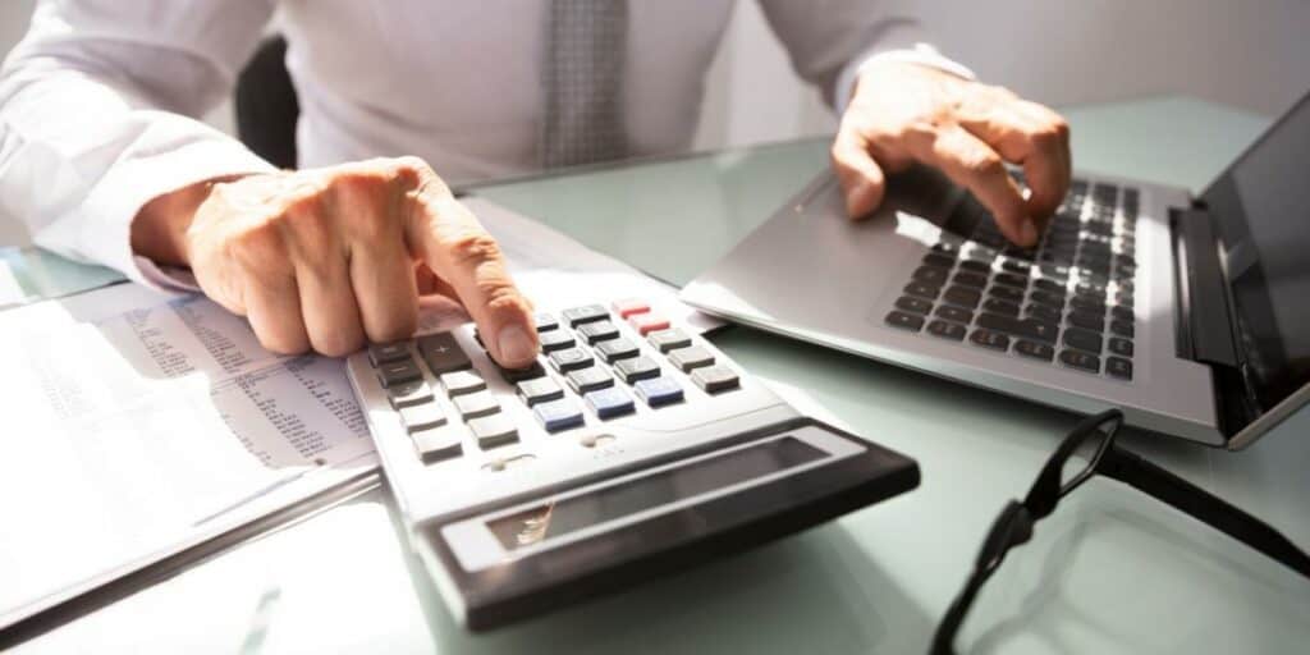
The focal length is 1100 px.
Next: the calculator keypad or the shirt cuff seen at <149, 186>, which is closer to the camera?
The calculator keypad.
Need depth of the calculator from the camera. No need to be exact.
33 cm.
